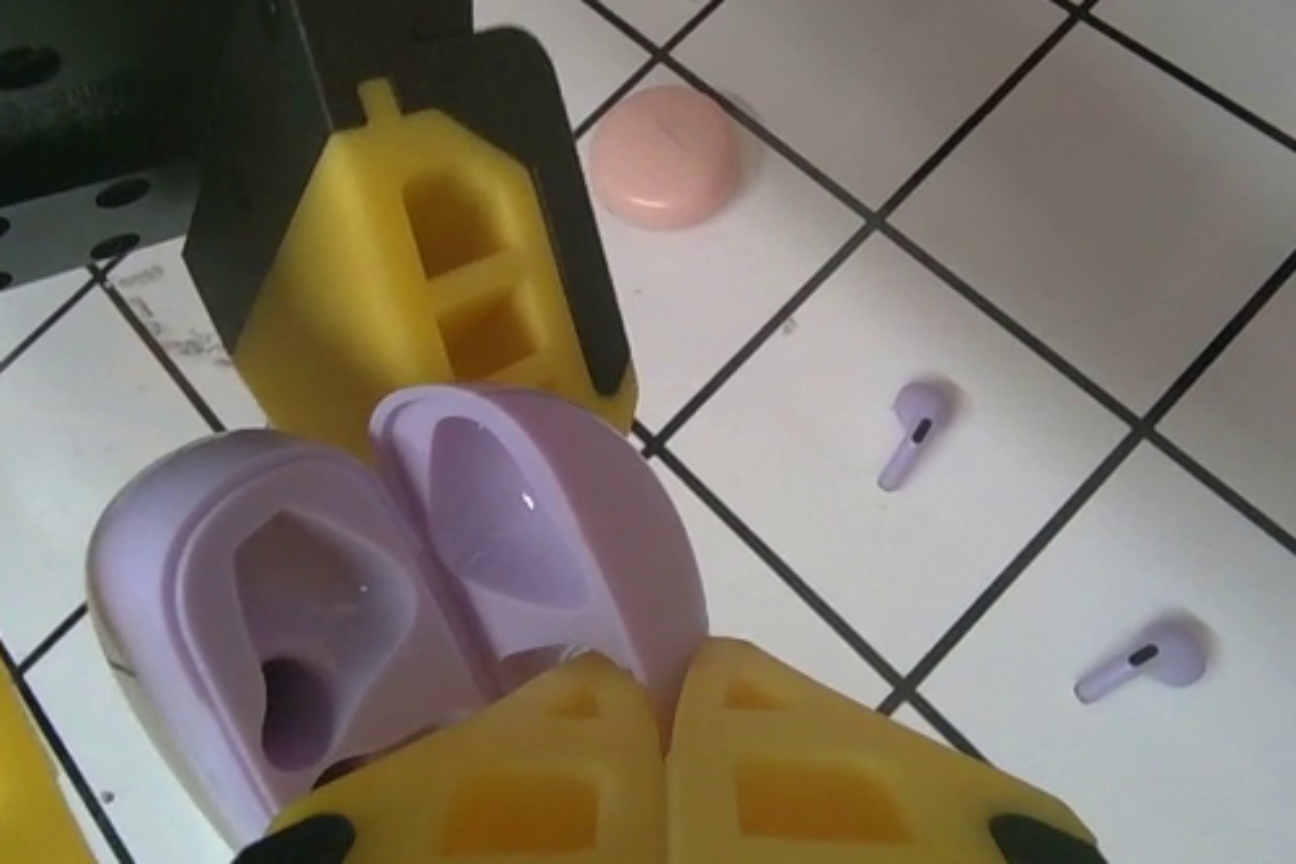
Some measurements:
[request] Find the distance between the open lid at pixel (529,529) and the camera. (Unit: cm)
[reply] 8.9 cm
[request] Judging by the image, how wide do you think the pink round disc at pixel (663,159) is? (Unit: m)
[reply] 0.050 m
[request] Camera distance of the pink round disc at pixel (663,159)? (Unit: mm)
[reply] 328 mm
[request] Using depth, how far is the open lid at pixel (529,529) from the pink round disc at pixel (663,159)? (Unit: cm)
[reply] 25.0 cm
